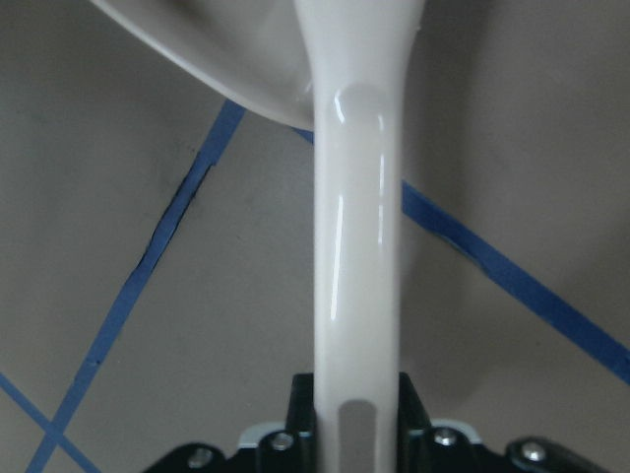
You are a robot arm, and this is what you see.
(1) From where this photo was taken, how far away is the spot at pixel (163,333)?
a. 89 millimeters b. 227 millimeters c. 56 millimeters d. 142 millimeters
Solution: b
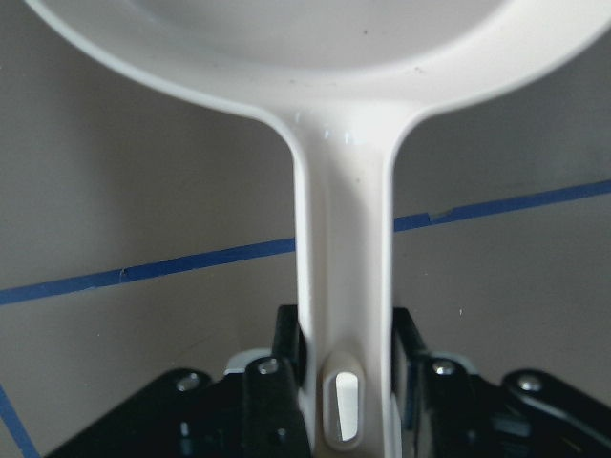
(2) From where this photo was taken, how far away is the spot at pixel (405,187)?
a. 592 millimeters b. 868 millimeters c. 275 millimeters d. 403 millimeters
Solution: c
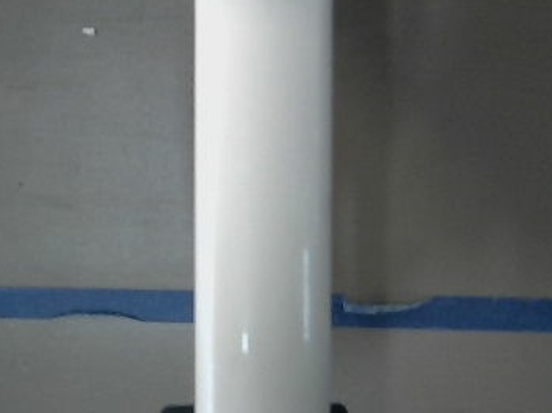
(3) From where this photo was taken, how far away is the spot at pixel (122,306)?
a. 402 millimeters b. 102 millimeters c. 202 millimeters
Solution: c
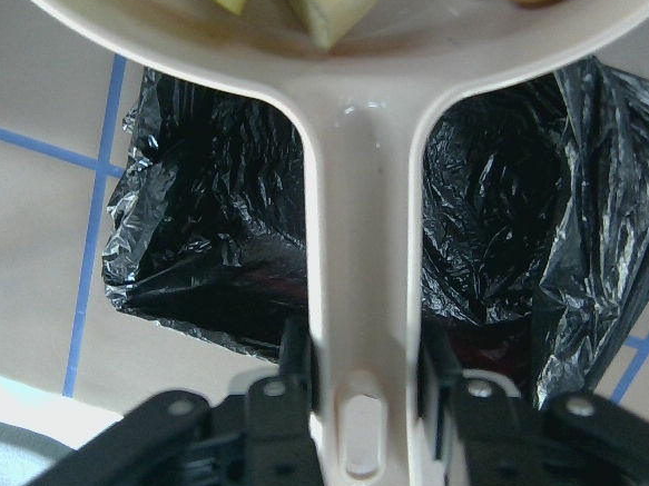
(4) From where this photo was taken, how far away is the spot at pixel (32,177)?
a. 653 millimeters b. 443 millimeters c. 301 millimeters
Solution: b
